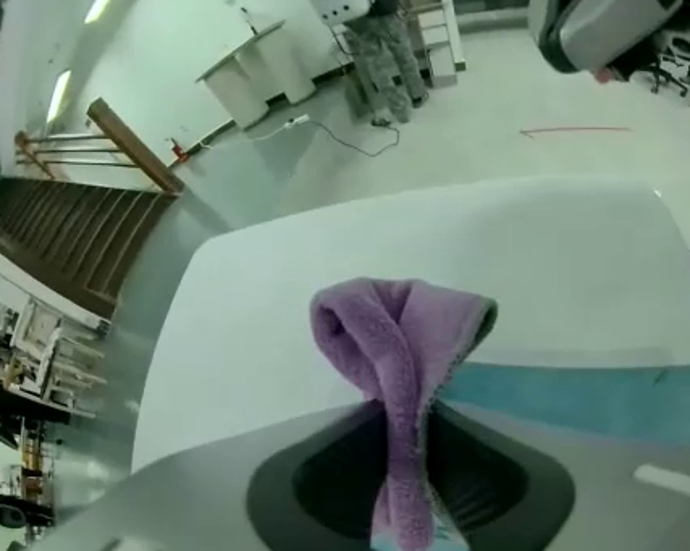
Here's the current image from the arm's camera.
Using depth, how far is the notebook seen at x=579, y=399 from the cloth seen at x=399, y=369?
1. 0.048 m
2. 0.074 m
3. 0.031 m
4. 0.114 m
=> 4
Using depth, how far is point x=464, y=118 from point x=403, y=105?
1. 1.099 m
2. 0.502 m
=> 2
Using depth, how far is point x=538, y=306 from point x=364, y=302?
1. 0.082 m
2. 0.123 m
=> 2
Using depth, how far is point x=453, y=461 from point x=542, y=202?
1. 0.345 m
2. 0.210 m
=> 2
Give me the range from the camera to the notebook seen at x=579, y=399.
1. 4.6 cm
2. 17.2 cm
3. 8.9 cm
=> 3
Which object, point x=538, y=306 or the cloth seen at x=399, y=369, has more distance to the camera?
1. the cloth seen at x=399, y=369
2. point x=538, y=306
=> 2
